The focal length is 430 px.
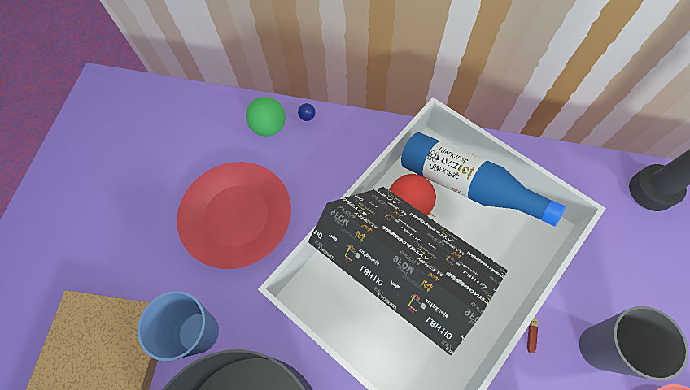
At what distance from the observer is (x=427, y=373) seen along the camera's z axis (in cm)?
59.9

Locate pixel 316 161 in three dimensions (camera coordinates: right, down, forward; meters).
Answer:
(-0.049, -0.058, 0.735)

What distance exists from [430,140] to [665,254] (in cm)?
40.1

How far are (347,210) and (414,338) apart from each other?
0.24 meters

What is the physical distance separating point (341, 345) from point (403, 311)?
0.18 metres

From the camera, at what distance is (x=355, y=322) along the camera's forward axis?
0.63 metres

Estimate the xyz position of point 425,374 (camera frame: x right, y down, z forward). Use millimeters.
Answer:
(111, 250, 599)

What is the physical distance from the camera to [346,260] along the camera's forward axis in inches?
19.68

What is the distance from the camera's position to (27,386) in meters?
0.58

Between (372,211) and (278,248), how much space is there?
20.7cm

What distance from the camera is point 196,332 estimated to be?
626 mm

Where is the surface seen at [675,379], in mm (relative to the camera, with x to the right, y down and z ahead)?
(454, 254, 592)

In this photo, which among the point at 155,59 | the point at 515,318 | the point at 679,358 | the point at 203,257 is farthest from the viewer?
the point at 155,59

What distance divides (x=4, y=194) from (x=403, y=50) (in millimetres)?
1571

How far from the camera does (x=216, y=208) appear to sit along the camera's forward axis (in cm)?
70.1

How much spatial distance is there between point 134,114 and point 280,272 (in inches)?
16.99

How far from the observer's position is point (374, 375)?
1.967ft

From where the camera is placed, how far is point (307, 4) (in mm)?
747

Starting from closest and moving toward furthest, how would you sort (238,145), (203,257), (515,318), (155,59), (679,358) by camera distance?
(679,358) < (515,318) < (203,257) < (238,145) < (155,59)

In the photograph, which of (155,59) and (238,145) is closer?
(238,145)

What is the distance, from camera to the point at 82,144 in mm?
759

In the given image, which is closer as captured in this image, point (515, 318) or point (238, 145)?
point (515, 318)

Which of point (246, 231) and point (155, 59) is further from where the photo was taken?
point (155, 59)
